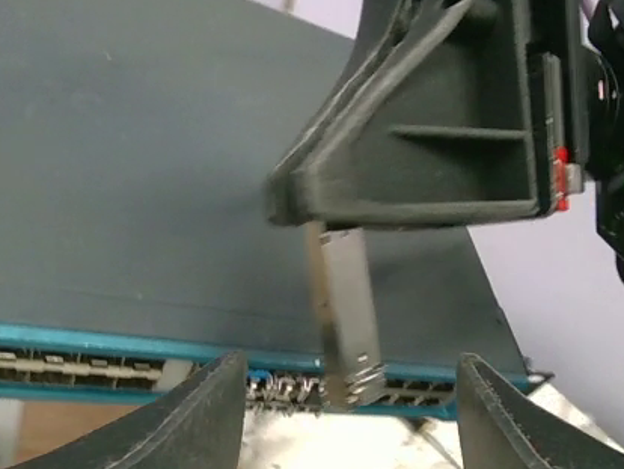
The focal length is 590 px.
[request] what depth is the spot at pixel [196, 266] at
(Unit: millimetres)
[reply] 239
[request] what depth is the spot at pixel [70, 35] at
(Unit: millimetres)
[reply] 311
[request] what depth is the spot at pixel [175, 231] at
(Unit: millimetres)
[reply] 248
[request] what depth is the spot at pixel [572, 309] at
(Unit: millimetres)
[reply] 727
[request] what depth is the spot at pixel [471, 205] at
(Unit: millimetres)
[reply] 167
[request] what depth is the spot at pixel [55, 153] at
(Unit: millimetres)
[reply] 252
